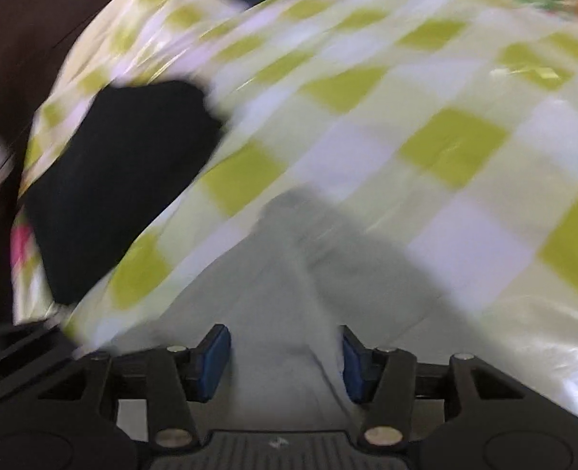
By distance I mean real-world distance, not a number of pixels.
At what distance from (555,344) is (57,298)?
0.370 meters

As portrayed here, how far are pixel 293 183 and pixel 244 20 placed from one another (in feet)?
1.184

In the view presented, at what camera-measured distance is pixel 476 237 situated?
0.162 meters

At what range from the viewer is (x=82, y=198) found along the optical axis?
302 millimetres

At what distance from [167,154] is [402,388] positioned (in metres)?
0.282

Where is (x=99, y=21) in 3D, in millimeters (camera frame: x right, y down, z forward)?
(-376, -434, 543)

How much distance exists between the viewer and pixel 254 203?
9.68 inches

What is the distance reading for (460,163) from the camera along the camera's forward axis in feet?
0.615

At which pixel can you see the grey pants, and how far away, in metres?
(383,262), 0.147 metres

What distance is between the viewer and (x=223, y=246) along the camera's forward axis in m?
0.238

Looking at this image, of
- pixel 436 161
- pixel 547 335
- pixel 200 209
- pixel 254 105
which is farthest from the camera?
pixel 254 105

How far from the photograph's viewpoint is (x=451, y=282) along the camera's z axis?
0.516ft

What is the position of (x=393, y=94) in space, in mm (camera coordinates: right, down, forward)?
(78, -104, 240)

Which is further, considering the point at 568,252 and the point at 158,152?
the point at 158,152

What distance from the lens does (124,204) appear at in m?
0.291

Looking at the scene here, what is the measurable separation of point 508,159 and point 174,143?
0.262 meters

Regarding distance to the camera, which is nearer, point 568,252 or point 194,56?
point 568,252

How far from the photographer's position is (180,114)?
0.300 meters
